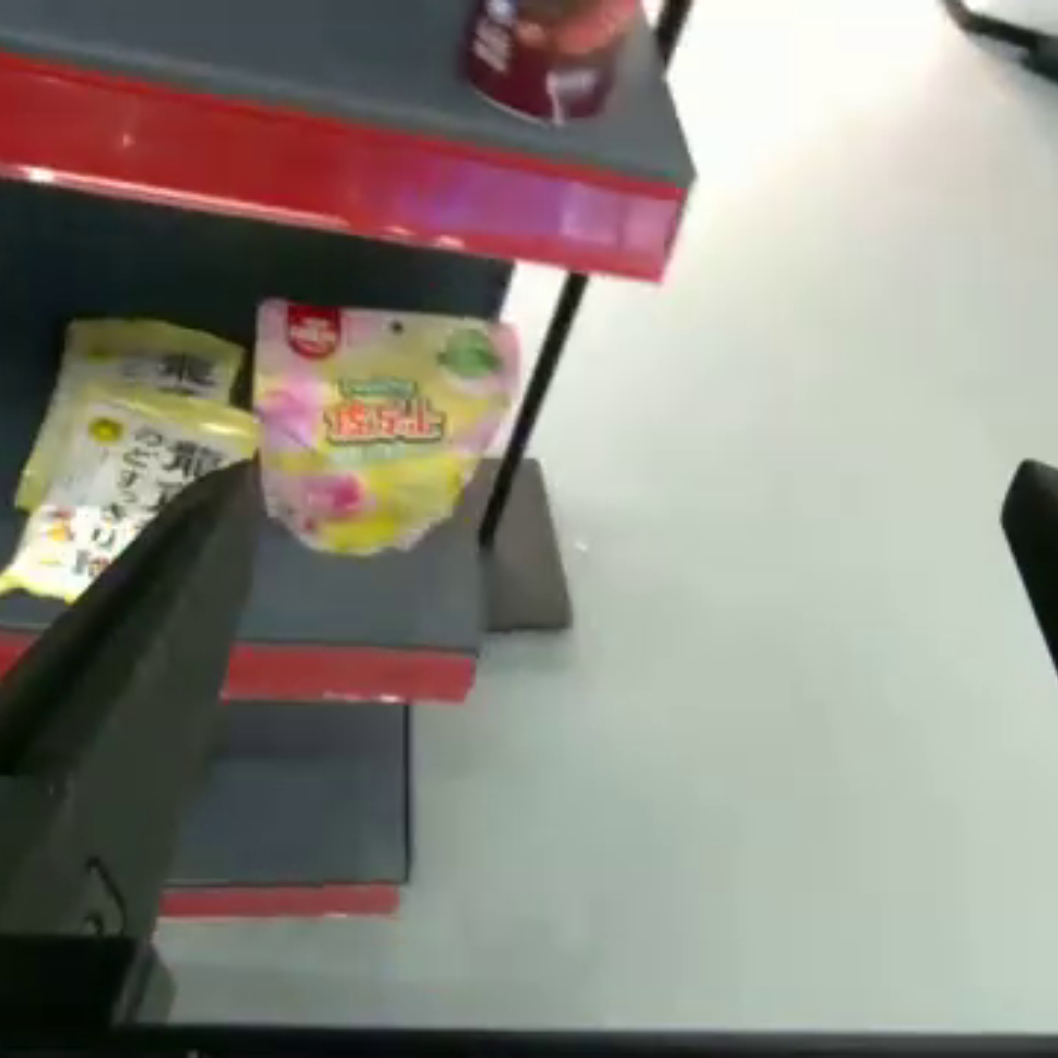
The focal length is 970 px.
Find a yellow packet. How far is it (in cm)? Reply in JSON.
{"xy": [142, 354], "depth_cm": 77.1}
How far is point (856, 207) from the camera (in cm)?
227.4
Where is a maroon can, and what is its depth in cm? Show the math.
Pixel: (542, 42)
Opposite edges: (465, 61), (618, 61)
Span in the image = 618 - 465 = 153 px
Actual span ~ 6.0 cm
Depth = focal length * actual span / span in the image = 970 * 6.0 / 153 = 38.0 cm
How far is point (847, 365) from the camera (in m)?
1.953
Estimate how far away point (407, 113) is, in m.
0.365
